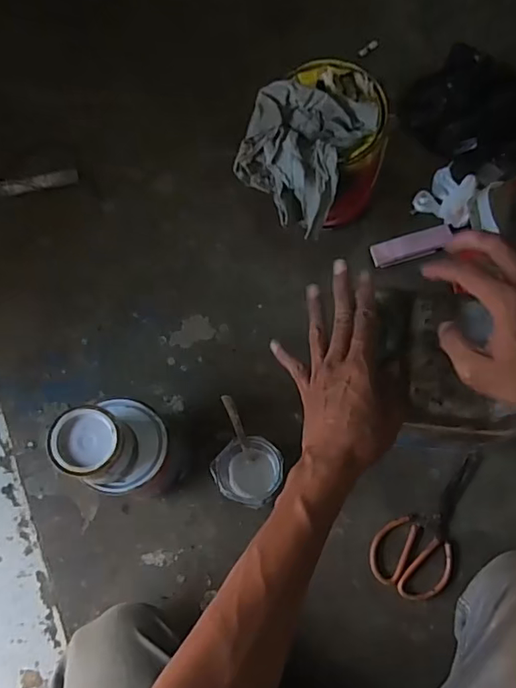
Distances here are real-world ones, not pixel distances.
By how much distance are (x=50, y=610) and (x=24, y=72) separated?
2.586 ft

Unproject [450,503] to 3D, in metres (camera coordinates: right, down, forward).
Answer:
(0.255, 0.213, 0.642)

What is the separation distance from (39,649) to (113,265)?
1.717 ft

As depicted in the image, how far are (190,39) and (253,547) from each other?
2.692 ft

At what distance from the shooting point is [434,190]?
76.3 cm

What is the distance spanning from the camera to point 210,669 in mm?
294

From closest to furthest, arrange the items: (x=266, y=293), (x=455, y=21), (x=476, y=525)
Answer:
1. (x=476, y=525)
2. (x=266, y=293)
3. (x=455, y=21)

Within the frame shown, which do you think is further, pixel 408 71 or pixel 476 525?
pixel 408 71

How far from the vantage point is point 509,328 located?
1.262ft

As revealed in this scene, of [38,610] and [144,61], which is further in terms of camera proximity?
[144,61]

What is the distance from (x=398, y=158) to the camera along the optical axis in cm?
81.2

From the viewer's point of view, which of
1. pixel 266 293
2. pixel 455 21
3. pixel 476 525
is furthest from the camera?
pixel 455 21

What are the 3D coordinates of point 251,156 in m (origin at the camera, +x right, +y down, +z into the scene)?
(-0.005, -0.221, 0.675)

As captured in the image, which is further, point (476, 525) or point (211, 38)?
point (211, 38)

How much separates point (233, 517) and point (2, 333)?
41.8 cm

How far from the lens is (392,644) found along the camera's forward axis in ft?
1.956

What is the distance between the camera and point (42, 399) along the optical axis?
73.6 cm

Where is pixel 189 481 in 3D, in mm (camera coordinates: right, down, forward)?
(-89, 185, 673)

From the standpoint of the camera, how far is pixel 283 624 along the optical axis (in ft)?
1.095

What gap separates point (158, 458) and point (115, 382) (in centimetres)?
19.9

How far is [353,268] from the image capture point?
2.522ft

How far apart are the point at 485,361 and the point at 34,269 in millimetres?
649

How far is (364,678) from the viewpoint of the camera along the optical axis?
59.0 centimetres
